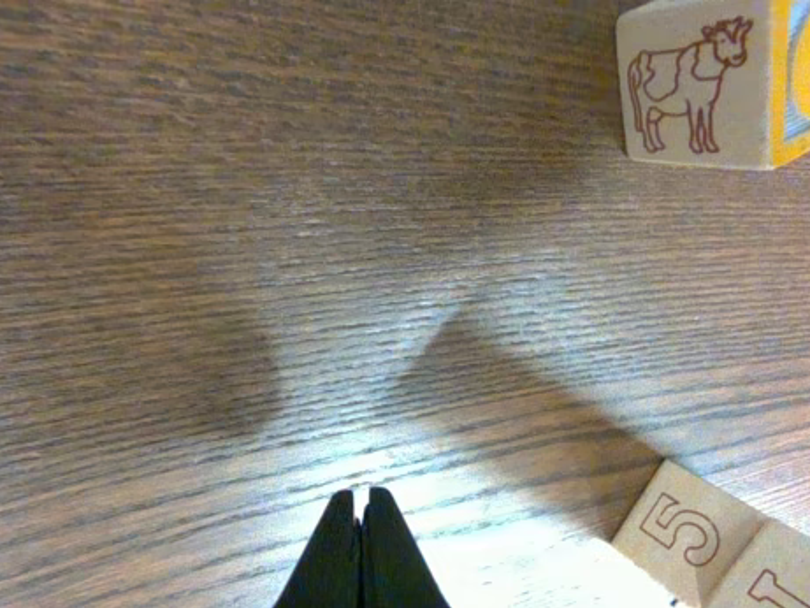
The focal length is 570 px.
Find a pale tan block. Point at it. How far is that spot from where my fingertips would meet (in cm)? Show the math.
Where the fingertips would meet: pixel (361, 519), depth ≈ 9.5 cm
Pale tan block: pixel (687, 529), depth ≈ 15.2 cm
Ahead = object depth - fingertip depth = 15.2 - 9.5 = 5.7 cm
Right of the fingertips ≈ 8.7 cm
Down from the fingertips ≈ 2.3 cm
Total distance = √(ahead² + right² + down²) = √(5.7² + 8.7² + 2.3²) = 10.7 cm
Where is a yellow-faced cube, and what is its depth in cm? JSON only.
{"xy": [745, 71], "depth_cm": 9.6}
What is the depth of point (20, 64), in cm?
7.6
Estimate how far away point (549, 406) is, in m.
0.138
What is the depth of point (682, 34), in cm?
10.3
